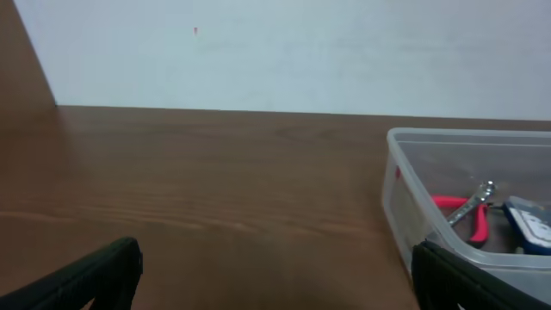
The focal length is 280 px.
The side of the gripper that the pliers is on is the right.
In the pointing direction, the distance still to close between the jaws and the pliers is 221 millimetres.
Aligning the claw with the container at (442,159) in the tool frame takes 202 millimetres right and 82 millimetres down.
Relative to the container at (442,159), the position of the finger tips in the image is lower.
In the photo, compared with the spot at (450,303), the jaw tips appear higher.
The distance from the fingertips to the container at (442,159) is 318 millimetres.
